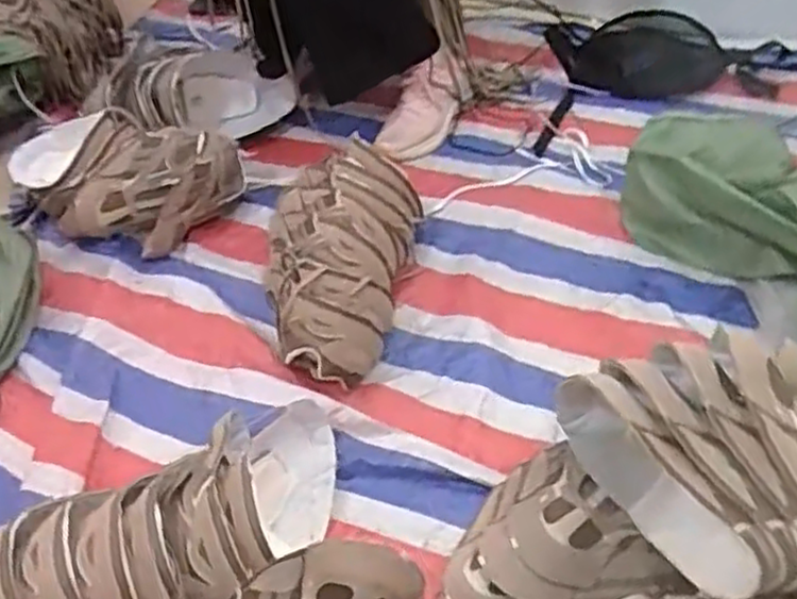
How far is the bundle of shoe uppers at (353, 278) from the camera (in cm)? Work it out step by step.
Edge pixels: (371, 145), (301, 370)
Real size ≈ 33.6 cm
Size in pixels = √((371 − 301)² + (370 − 145)²) = 236 px
Focal length ≈ 780 px
Depth = focal length × real size / size in pixels = 780 × 33.6 / 236 = 111.1 cm
